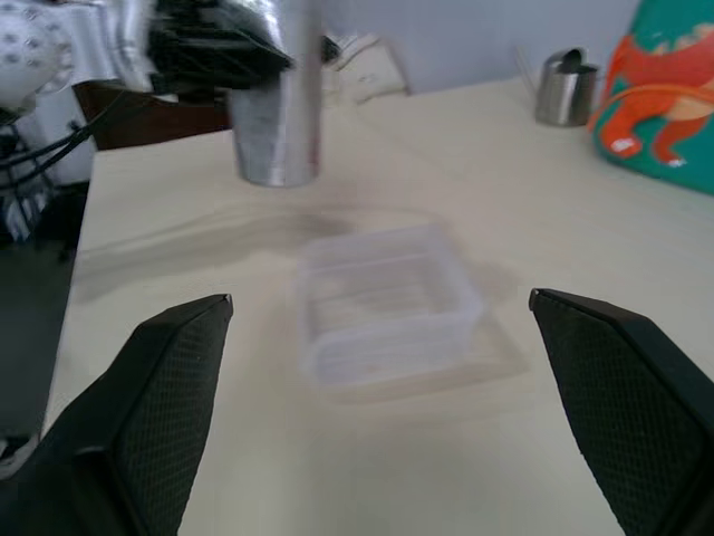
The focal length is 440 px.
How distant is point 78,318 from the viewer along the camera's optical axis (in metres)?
0.359

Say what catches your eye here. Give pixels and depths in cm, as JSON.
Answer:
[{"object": "box", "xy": [384, 296], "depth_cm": 35.3}]

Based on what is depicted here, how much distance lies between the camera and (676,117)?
48.8 cm

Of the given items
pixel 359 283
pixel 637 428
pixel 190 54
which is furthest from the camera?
pixel 359 283

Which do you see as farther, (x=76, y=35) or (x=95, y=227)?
(x=95, y=227)

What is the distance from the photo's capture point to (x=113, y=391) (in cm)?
6.1

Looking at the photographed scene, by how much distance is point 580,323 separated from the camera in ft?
0.269

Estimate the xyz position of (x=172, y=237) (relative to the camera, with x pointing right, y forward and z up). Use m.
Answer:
(-0.184, 0.457, 0.030)

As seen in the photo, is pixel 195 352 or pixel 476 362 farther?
pixel 476 362

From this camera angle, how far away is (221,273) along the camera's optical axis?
0.397m

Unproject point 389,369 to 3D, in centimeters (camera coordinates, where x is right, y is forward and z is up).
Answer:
(2.6, 28.9, -6.7)

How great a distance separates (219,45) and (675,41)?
51.5 cm

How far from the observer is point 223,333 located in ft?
0.322

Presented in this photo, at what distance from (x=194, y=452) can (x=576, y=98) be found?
76.3 centimetres

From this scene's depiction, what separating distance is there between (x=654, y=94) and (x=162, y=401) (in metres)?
0.623

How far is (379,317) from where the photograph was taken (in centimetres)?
33.3

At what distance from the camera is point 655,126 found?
50.6 cm

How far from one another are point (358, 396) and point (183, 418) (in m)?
0.210
